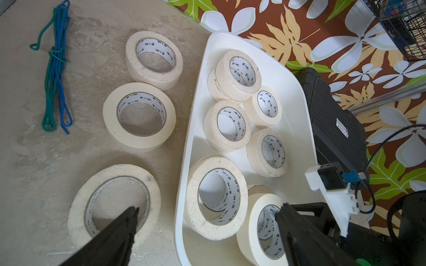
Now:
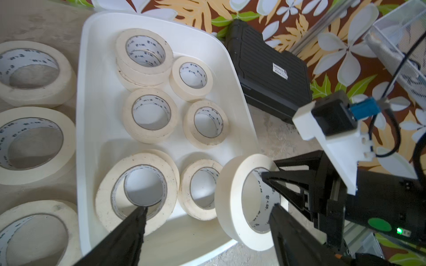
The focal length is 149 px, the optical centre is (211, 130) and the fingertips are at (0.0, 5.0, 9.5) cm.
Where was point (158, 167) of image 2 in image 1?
[236, 178]
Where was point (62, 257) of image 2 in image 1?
[140, 227]
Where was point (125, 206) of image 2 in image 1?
[199, 202]
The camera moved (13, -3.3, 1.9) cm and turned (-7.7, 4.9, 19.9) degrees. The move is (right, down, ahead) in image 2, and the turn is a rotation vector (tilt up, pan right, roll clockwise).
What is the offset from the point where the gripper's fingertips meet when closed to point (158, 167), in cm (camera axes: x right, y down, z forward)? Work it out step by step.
Same point in image 1: (236, 178)
Lens distortion: small
Corrected for the turn = (236, 178) rotated by (7.7, -4.9, -19.9) degrees = (234, 148)
Parallax in x = 234 - 158 = 76 px
Pixels from centre = 234 - 211 = 23 px
Depth = (focal length * move right - pixels from centre * move ahead) / parallax = (149 * 13 - 23 * 1.9) / 76 = (1937 - 43.7) / 76 = 1893.3 / 76 = 24.9 cm
Right of the camera ≈ -8.9 cm
Down from the camera ≈ 5.9 cm
From the fingertips = (right, down, depth) - fingertips = (-8.9, 5.9, 24.9) - (0.0, 5.0, 9.5) = (-8.9, 0.9, 15.4) cm
Is that point where the fingertips would close? no
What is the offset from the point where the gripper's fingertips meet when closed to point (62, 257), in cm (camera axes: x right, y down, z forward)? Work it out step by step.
Same point in image 1: (140, 227)
Lens distortion: small
Corrected for the turn = (140, 227) rotated by (7.7, -4.9, -19.9) degrees = (163, 223)
Parallax in x = 163 - 62 = 101 px
Pixels from centre = 163 - 211 = -48 px
Depth = (focal length * move right - pixels from centre * move ahead) / parallax = (149 * 13 - (-48) * 1.9) / 101 = (1937 - (-91.2)) / 101 = 2028.2 / 101 = 20.1 cm
Right of the camera ≈ -20.2 cm
Down from the camera ≈ 16.1 cm
From the fingertips = (right, down, depth) - fingertips = (-20.2, 16.1, 20.1) - (0.0, 5.0, 9.5) = (-20.2, 11.1, 10.6) cm
Is that point where the fingertips would close? no
